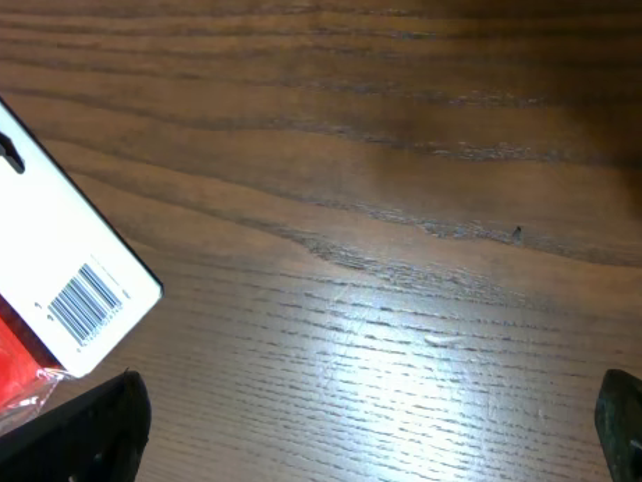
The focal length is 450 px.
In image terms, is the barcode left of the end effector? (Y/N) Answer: Y
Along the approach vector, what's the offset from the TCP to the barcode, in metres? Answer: 0.10
